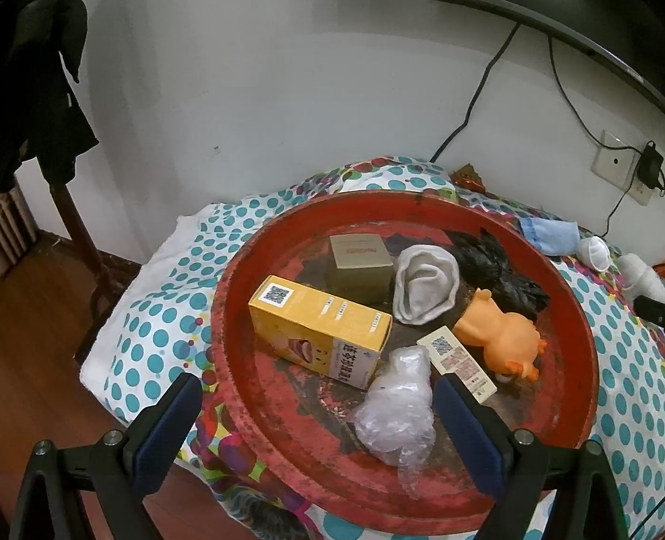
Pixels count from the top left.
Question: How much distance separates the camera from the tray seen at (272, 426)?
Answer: 16.3 centimetres.

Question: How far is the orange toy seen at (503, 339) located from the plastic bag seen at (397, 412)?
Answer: 10.0 centimetres.

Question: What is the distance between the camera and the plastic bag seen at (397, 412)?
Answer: 13.6 centimetres.

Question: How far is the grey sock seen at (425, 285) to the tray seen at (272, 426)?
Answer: 14.7 centimetres.

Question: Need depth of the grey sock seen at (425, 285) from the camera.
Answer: 21.1 centimetres.

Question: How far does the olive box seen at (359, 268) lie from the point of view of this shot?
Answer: 21.7 centimetres.

